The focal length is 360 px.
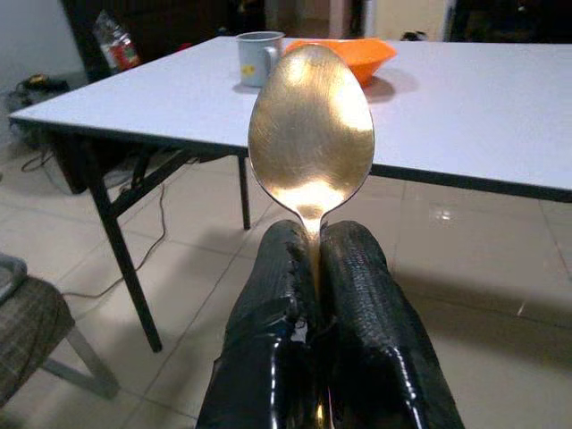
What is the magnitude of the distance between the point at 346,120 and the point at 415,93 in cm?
49.4

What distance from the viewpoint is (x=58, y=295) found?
0.712m

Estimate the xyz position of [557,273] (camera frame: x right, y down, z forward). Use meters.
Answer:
(0.810, 0.188, 1.074)

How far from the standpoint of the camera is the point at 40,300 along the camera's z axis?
647 millimetres

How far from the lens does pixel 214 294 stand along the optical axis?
1078 millimetres

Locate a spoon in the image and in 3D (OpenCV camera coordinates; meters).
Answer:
[310, 134], at (0.008, -0.024, 0.114)

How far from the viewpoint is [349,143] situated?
113 mm

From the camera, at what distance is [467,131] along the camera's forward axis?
0.427 meters

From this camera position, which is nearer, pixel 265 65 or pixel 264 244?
pixel 264 244

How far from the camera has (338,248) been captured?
3.11 inches

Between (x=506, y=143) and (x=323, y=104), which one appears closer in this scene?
(x=323, y=104)

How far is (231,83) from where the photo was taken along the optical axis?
63.9 centimetres

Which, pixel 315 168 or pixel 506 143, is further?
pixel 506 143

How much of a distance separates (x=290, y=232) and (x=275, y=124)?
0.145 ft

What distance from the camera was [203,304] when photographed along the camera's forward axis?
105.2 cm

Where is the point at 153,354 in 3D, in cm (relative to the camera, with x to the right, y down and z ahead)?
(-34.4, 37.6, 94.1)

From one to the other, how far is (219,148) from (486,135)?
0.312 metres

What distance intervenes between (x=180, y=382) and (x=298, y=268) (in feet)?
3.083
